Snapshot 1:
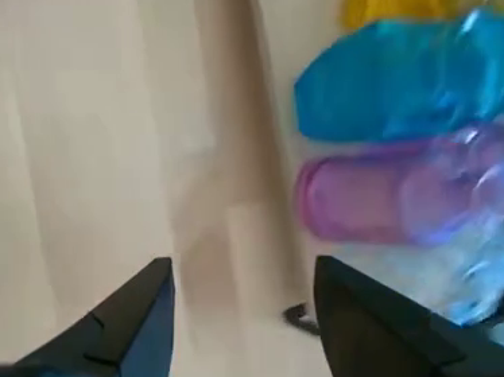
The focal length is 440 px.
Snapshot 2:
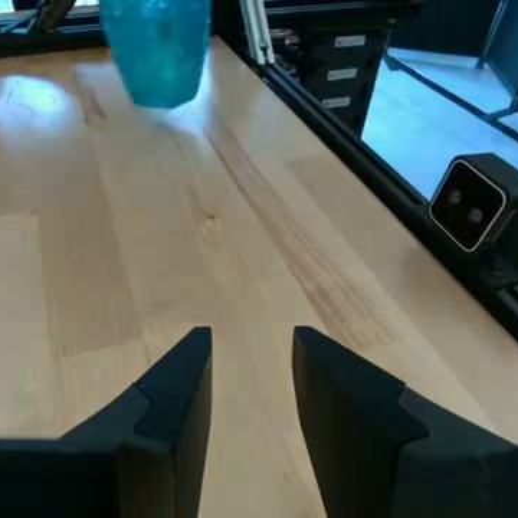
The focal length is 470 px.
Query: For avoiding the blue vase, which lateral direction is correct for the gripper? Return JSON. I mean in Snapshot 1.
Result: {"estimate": "left"}
